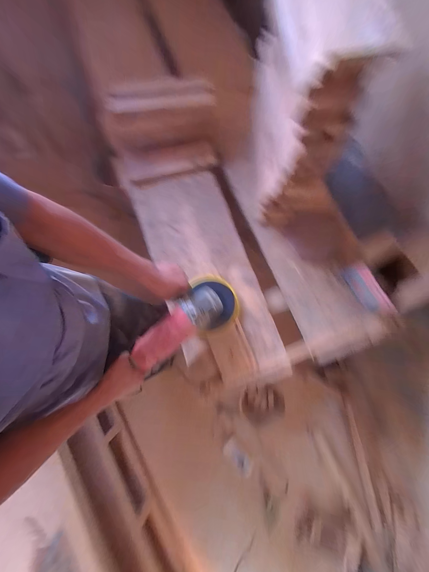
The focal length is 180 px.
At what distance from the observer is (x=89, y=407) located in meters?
0.37

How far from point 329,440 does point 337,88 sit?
1.69 metres

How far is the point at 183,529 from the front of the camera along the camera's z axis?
108.0cm

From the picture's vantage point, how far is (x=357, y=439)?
1.11m

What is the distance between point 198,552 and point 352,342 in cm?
156.7

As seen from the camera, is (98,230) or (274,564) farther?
(274,564)

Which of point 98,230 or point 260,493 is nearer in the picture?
point 98,230

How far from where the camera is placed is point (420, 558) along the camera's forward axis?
1.04 metres

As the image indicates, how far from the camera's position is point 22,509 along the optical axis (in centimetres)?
71.5

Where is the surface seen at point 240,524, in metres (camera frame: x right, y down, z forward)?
(0.159, 1.437, 1.111)

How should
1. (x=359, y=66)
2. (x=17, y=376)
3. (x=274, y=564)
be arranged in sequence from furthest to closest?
1. (x=274, y=564)
2. (x=359, y=66)
3. (x=17, y=376)

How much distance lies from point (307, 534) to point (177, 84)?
219.1 cm

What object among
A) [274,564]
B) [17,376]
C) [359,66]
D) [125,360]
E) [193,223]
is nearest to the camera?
[17,376]

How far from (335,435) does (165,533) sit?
1.13 m

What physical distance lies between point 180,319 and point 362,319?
1.713ft

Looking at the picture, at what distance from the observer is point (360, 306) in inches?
21.20

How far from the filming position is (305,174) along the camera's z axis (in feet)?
1.54

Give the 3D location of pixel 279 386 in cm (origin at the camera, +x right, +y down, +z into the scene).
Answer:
(42.1, 64.5, 118.3)

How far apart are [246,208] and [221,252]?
7.51 inches

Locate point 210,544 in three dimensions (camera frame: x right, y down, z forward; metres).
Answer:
(-0.024, 1.522, 1.083)

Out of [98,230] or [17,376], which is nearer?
[17,376]

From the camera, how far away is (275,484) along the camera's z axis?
1.18m

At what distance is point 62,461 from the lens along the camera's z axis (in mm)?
847
